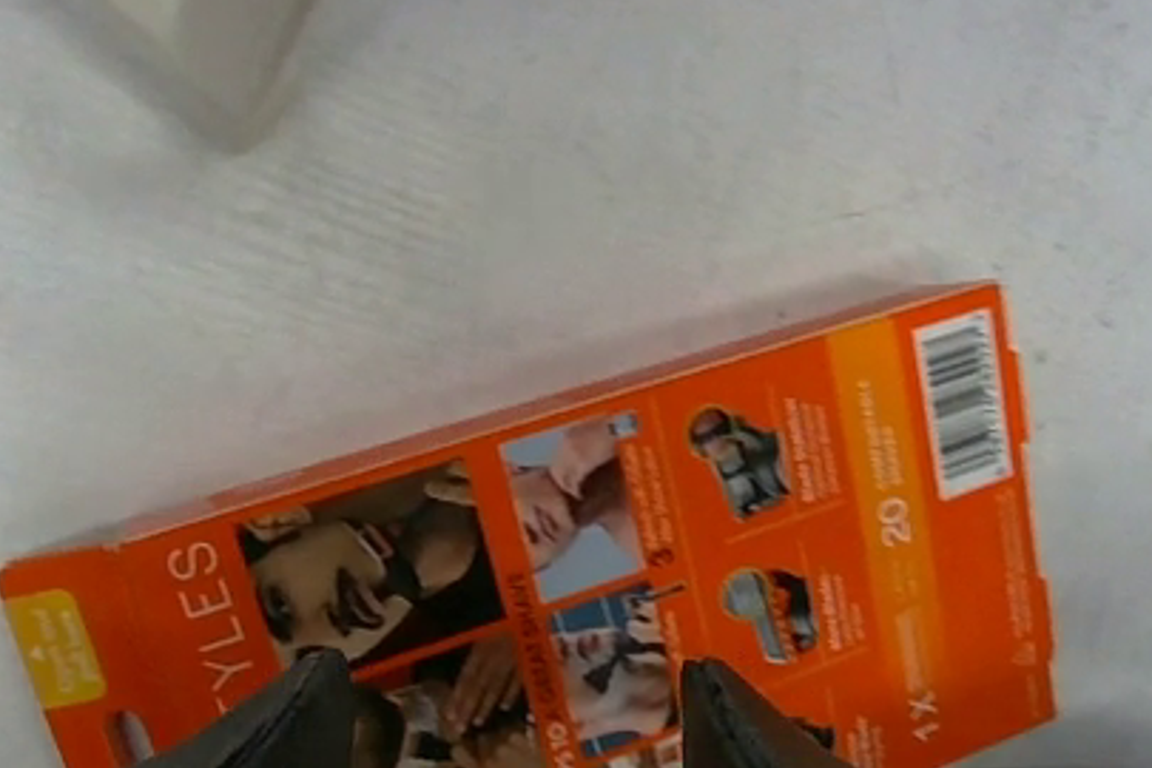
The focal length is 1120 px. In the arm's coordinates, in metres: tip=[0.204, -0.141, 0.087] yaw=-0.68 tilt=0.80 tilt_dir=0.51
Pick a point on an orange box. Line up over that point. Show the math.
Orange box: pixel (795, 504)
Going straight down, the gripper lands at: (433, 604)
Error right in the picture ≈ 0.070 m
Error up in the picture ≈ 0.015 m
Picture right, in the arm's axes = (cos(yaw), sin(yaw)) = (cos(-0.68), sin(-0.68)) = (0.778, -0.629)
Picture up, in the arm's axes = (-sin(yaw), cos(yaw)) = (0.629, 0.778)
Move = error right × picture right + error up × picture up = 0.070 × (0.778, -0.629) + 0.015 × (0.629, 0.778) = (0.064, -0.032) m
Target = tip + move = (0.204, -0.141) + (0.064, -0.032) = (0.268, -0.173) m
Distance to move = √(0.064² + (-0.032)²) = 0.072 m
Lined up already (within 0.02 m)? 0.072 ≥ 0.02, so no
